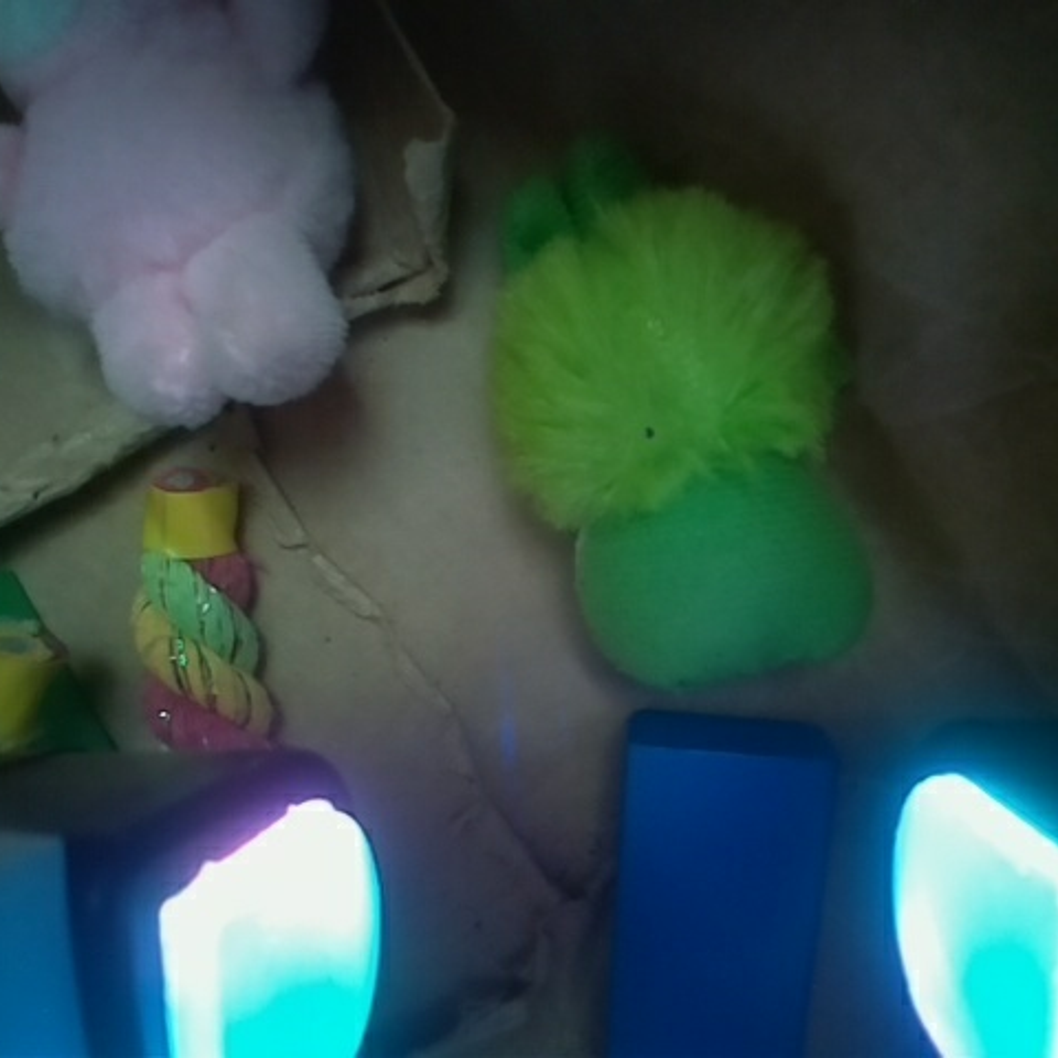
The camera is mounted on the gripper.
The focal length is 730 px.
Considering only horizontal position, should the blue block near (728, 799) be moved right or left to be centred in the frame? Answer in JSON.
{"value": "left"}
If the fuzzy green toy is your reference, is the blue block near (728, 799) up or down in this image? Answer in JSON.
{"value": "down"}
Is the fuzzy green toy narrow enough for gripper fingers that max out at 9.2 centimeters? Answer in JSON.
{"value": true}
